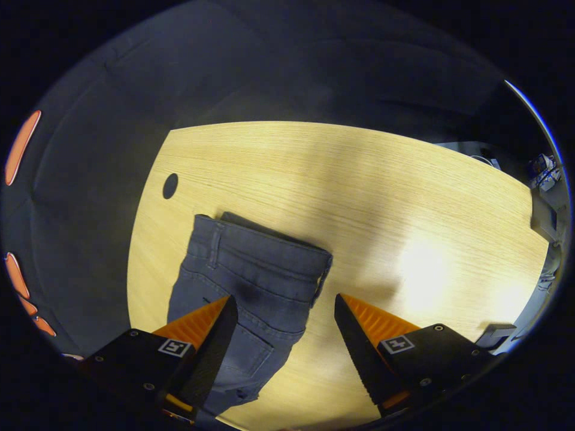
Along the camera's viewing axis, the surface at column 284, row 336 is 6.1 inches out.
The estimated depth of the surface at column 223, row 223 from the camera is 8.1 inches.
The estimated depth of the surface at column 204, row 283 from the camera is 8.0 inches.
